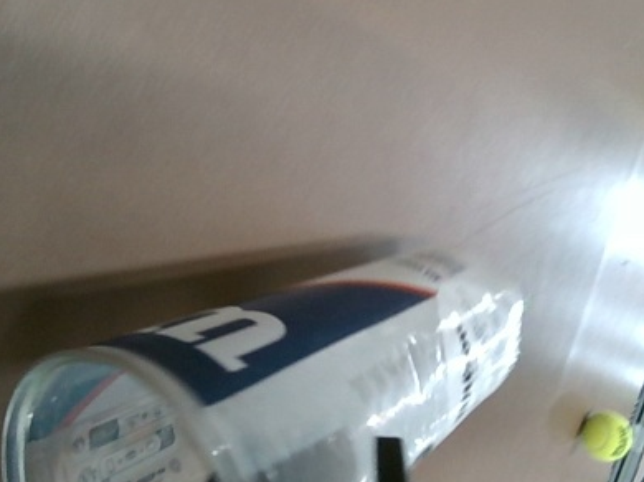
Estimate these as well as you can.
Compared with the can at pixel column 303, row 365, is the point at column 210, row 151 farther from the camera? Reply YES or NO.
YES
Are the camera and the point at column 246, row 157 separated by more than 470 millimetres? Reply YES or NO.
NO
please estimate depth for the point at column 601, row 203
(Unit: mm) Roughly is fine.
603 millimetres
